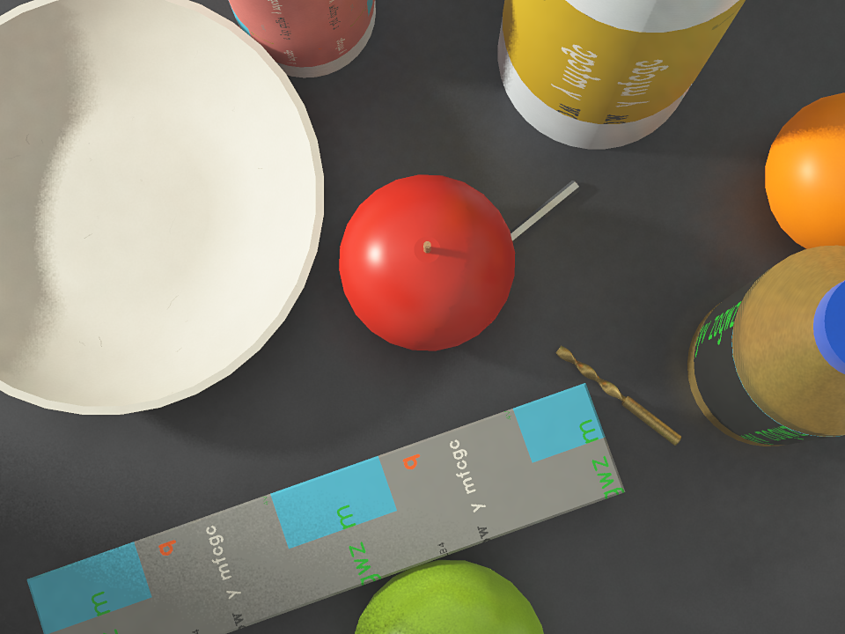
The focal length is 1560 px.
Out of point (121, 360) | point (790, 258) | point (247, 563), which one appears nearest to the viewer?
point (790, 258)

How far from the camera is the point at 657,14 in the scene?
436 millimetres

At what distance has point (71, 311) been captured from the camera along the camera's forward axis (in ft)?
1.937

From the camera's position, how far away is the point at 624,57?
47.9 centimetres

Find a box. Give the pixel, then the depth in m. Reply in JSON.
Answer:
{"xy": [341, 527], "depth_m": 0.540}

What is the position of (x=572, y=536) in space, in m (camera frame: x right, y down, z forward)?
(0.056, 0.082, 0.584)

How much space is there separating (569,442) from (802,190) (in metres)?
0.122

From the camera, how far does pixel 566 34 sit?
0.479m

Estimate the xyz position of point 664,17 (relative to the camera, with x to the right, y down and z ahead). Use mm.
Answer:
(68, -84, 438)

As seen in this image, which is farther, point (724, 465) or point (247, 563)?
point (724, 465)

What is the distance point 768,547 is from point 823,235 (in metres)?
0.119

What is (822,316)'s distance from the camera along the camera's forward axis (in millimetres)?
449

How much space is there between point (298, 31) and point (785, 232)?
19.4cm

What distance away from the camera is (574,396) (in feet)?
1.790

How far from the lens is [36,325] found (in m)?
0.584

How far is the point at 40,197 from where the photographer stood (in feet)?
1.954

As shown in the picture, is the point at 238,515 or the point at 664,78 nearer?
the point at 664,78

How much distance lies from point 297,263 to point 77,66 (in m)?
0.118
